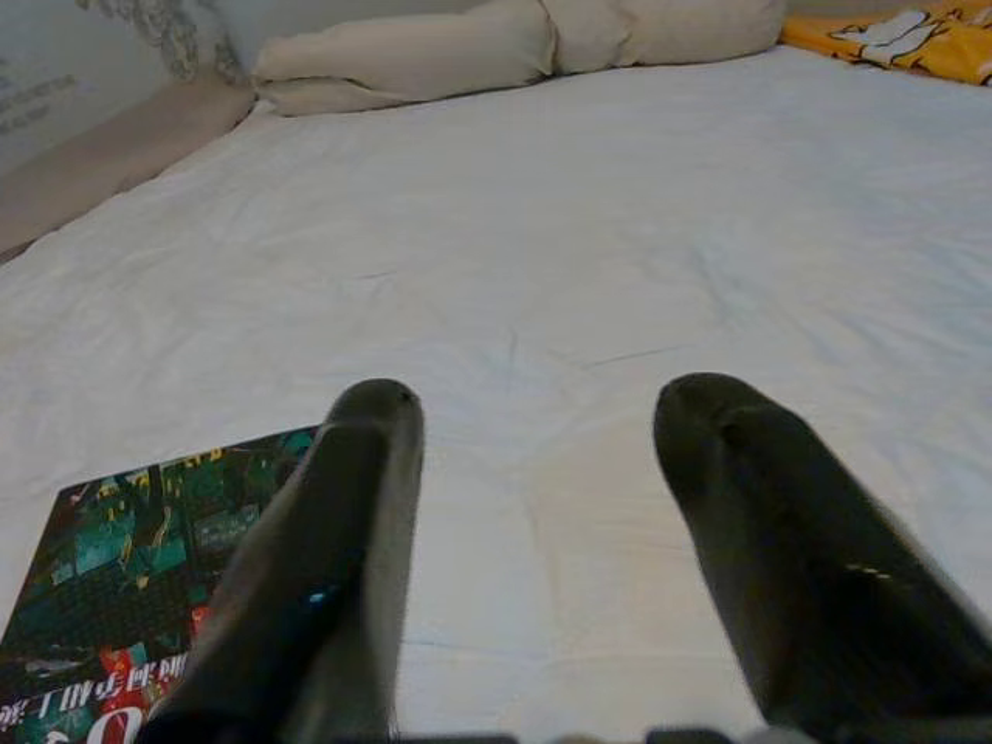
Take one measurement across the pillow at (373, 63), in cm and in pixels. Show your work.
Actual span: about 50.6 cm
Opposite edges: (257, 81), (552, 36)
Apparent span = sqrt((552 - 257)^2 + (81 - 36)^2) = 298 px
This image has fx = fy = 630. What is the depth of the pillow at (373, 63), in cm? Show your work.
Distance = focal length * actual span / apparent span = 630 * 50.6 / 298 = 107.0 cm
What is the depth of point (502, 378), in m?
0.369
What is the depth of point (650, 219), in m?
0.532
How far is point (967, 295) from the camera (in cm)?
38.1
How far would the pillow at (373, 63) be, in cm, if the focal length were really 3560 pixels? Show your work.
Distance = focal length * actual span / apparent span = 3560 * 50.6 / 298 = 604.5 cm
